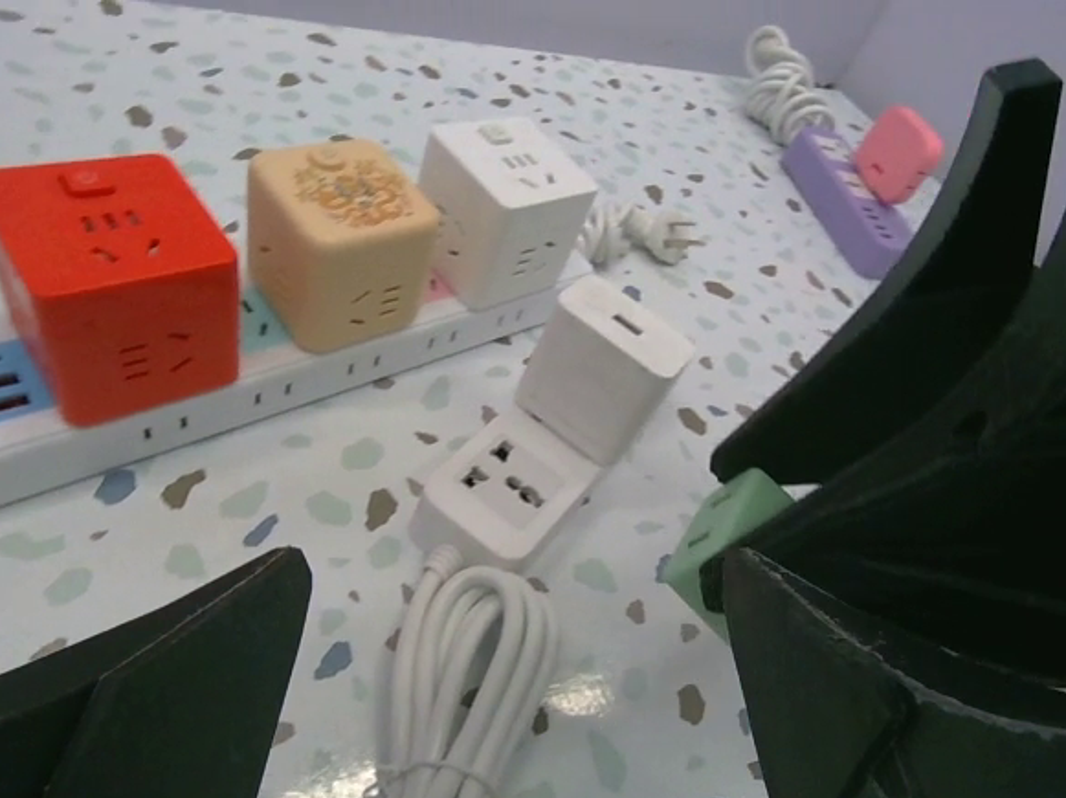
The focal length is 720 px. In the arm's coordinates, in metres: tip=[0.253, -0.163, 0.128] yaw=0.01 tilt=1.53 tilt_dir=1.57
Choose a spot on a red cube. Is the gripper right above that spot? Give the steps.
Red cube: at (111, 276)
Going straight down, the gripper lands at: (431, 717)
Offset right in the image: about -0.115 m
Offset up in the image: about 0.094 m
Image right, in the arm's axes = (cos(yaw), sin(yaw)) = (cos(0.01), sin(0.01)) = (1.000, 0.010)
Image up, in the arm's axes = (-sin(yaw), cos(yaw)) = (-0.010, 1.000)
Move = offset right * image right + offset up * image up = -0.115 * (1.000, 0.010) + 0.094 * (-0.010, 1.000) = (-0.116, 0.093) m
Target = tip + move = (0.253, -0.163) + (-0.116, 0.093) = (0.137, -0.070) m
Length of the move = sqrt((-0.116)^2 + 0.093^2) = 0.149 m
Lined up (within 0.02 m)? 0.149 >= 0.02, so no
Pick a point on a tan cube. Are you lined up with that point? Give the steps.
Tan cube: at (340, 239)
Going straight down, the gripper lands at: (431, 717)
Offset right in the image: about -0.058 m
Offset up in the image: about 0.140 m
Image right, in the arm's axes = (cos(yaw), sin(yaw)) = (cos(0.01), sin(0.01)) = (1.000, 0.010)
Image up, in the arm's axes = (-sin(yaw), cos(yaw)) = (-0.010, 1.000)
Move = offset right * image right + offset up * image up = -0.058 * (1.000, 0.010) + 0.140 * (-0.010, 1.000) = (-0.059, 0.139) m
Target = tip + move = (0.253, -0.163) + (-0.059, 0.139) = (0.194, -0.024) m
Length of the move = sqrt((-0.059)^2 + 0.139^2) = 0.151 m
Lined up (within 0.02 m)? 0.151 >= 0.02, so no
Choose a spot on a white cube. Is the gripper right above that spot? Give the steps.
White cube: at (505, 184)
Going straight down, the gripper lands at: (431, 717)
Offset right in the image: about -0.001 m
Offset up in the image: about 0.201 m
Image right, in the arm's axes = (cos(yaw), sin(yaw)) = (cos(0.01), sin(0.01)) = (1.000, 0.010)
Image up, in the arm's axes = (-sin(yaw), cos(yaw)) = (-0.010, 1.000)
Move = offset right * image right + offset up * image up = -0.001 * (1.000, 0.010) + 0.201 * (-0.010, 1.000) = (-0.003, 0.201) m
Target = tip + move = (0.253, -0.163) + (-0.003, 0.201) = (0.250, 0.038) m
Length of the move = sqrt((-0.003)^2 + 0.201^2) = 0.201 m
Lined up (within 0.02 m)? 0.201 >= 0.02, so no
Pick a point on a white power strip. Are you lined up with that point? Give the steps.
White power strip: at (230, 395)
Going straight down, the gripper lands at: (431, 717)
Offset right in the image: about -0.089 m
Offset up in the image: about 0.113 m
Image right, in the arm's axes = (cos(yaw), sin(yaw)) = (cos(0.01), sin(0.01)) = (1.000, 0.010)
Image up, in the arm's axes = (-sin(yaw), cos(yaw)) = (-0.010, 1.000)
Move = offset right * image right + offset up * image up = -0.089 * (1.000, 0.010) + 0.113 * (-0.010, 1.000) = (-0.090, 0.112) m
Target = tip + move = (0.253, -0.163) + (-0.090, 0.112) = (0.163, -0.051) m
Length of the move = sqrt((-0.090)^2 + 0.112^2) = 0.144 m
Lined up (within 0.02 m)? 0.144 >= 0.02, so no
